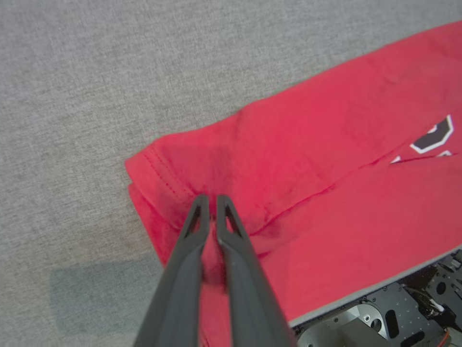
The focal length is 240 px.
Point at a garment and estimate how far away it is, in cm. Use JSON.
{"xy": [350, 216], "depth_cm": 14.4}
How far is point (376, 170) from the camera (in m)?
0.14
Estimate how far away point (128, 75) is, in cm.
12.6
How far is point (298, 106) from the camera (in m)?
0.13
